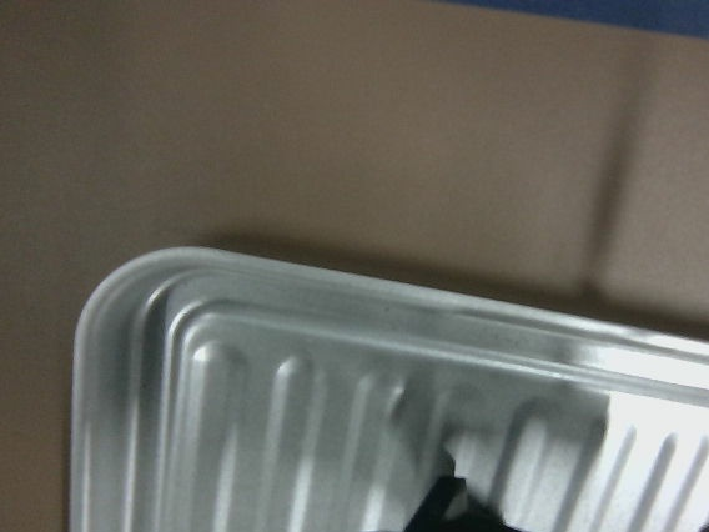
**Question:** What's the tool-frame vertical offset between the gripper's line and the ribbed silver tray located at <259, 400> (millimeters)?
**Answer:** up: 34 mm

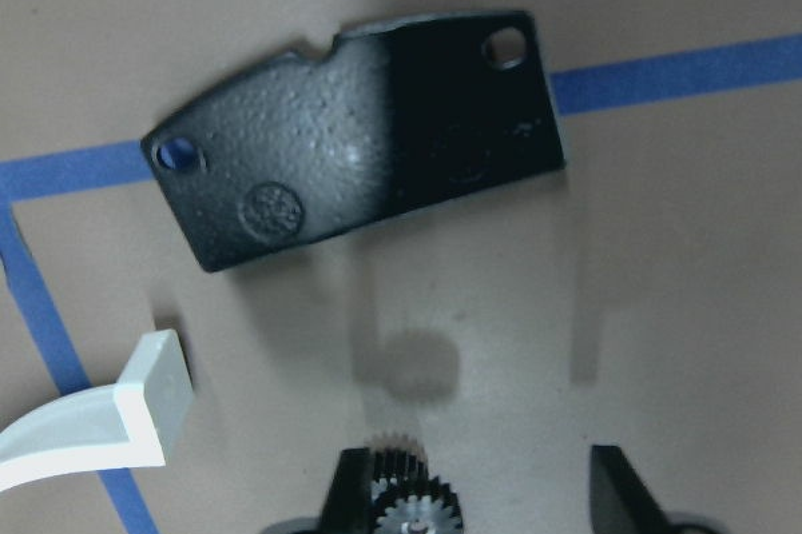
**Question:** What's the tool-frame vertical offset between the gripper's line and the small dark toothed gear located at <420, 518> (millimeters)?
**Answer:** down: 16 mm

